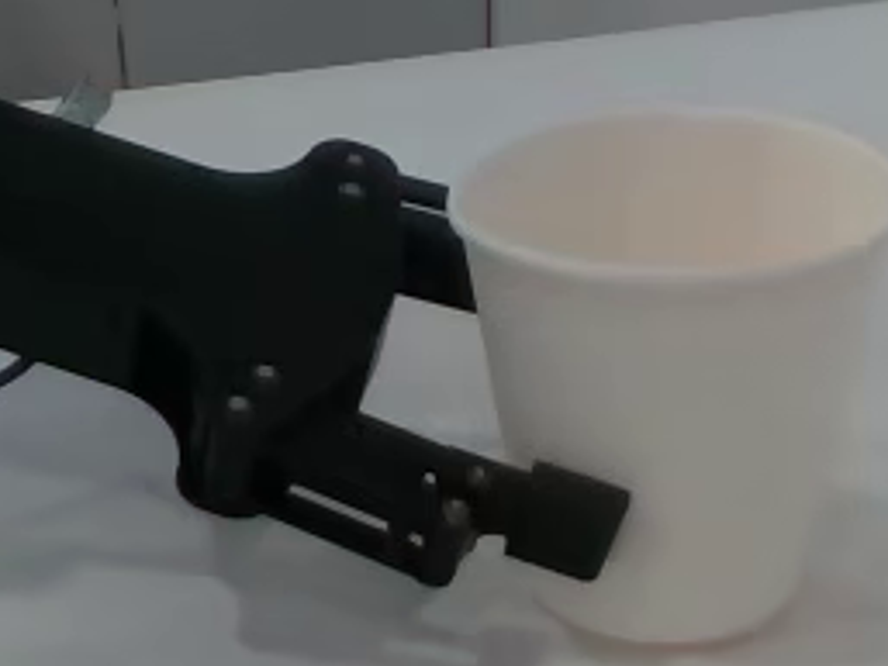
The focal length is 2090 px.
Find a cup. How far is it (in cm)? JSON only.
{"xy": [682, 364], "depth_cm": 35.0}
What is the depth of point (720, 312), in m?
0.343
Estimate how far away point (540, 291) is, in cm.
35.0
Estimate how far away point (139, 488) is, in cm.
45.1
